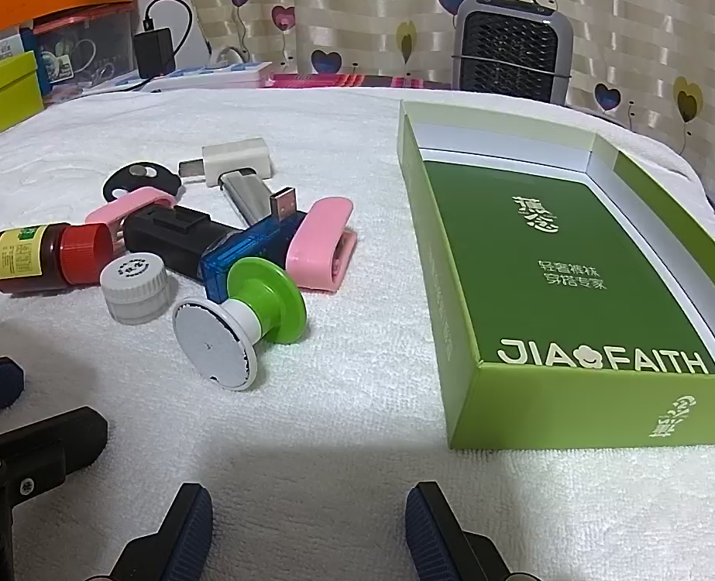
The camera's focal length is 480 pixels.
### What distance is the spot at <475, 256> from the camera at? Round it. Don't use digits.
Eight inches.

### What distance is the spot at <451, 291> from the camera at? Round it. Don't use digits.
Six inches.

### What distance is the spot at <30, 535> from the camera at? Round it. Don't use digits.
Four inches.

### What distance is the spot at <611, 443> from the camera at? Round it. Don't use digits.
Five inches.

